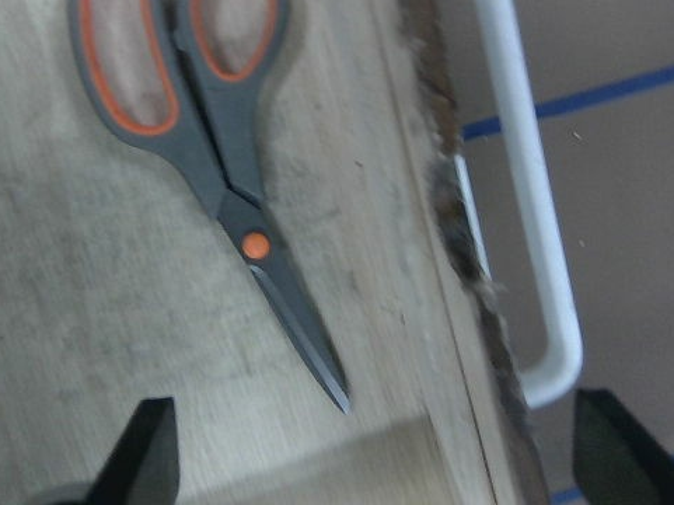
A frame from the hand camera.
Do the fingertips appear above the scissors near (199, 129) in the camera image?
no
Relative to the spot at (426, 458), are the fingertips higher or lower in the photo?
higher
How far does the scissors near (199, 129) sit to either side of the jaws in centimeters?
left: 5.7 cm
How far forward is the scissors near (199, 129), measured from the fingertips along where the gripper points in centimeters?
approximately 8.1 cm
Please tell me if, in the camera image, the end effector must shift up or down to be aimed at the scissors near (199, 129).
up
